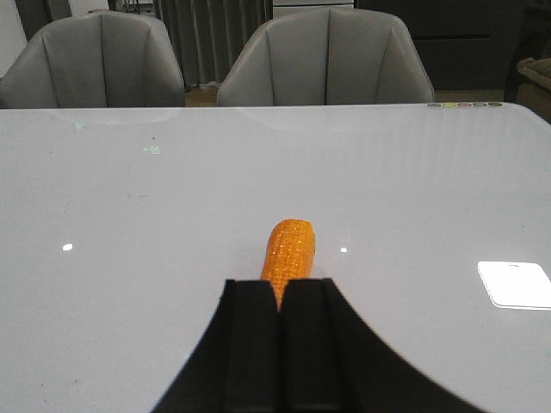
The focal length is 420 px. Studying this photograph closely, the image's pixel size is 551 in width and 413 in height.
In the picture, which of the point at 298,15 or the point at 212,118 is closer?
the point at 212,118

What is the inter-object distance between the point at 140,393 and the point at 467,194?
421 millimetres

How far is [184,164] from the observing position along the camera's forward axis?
0.635 meters

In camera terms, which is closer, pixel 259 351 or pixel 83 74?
pixel 259 351

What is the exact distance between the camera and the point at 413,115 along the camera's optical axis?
78.5 cm

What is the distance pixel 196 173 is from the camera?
1.988 feet

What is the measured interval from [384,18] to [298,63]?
0.216 meters

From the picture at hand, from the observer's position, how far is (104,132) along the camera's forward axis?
77.5 centimetres

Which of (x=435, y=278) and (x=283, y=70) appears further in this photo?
(x=283, y=70)

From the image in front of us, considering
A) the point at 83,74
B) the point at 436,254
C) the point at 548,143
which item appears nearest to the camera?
the point at 436,254

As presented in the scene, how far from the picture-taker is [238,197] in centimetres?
53.9

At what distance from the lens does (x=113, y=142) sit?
0.728m

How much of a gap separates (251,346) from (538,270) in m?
0.392

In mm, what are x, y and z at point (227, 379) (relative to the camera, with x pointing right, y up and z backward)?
(-8, -34, -80)

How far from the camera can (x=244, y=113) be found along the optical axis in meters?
0.842

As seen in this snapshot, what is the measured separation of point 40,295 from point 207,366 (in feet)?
1.200

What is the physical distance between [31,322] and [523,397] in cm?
37.5

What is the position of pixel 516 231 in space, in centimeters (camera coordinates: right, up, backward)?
(25.4, -3.7, -44.7)

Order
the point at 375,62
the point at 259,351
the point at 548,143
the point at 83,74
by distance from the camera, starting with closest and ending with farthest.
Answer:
the point at 259,351 < the point at 548,143 < the point at 375,62 < the point at 83,74

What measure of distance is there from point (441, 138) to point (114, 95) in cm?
89.4

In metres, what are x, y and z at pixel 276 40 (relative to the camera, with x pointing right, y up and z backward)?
(0.010, 0.367, -1.002)

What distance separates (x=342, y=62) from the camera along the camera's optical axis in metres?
0.994

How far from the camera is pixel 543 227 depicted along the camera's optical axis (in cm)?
45.1
